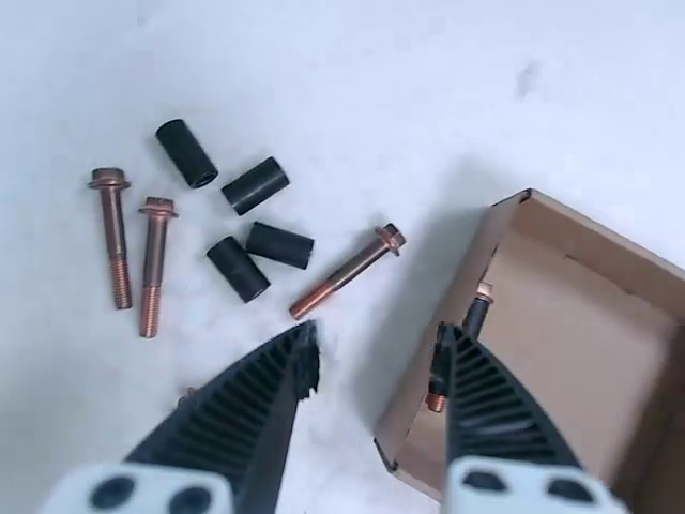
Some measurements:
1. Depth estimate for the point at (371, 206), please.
~27.5 cm
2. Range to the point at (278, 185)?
~25.7 cm
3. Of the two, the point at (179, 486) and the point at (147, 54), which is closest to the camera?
the point at (179, 486)
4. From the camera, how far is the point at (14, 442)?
~25.0 cm
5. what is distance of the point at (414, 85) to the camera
~28.4 cm
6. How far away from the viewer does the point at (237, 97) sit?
~27.1 cm
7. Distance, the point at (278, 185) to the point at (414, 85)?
~10.2 cm
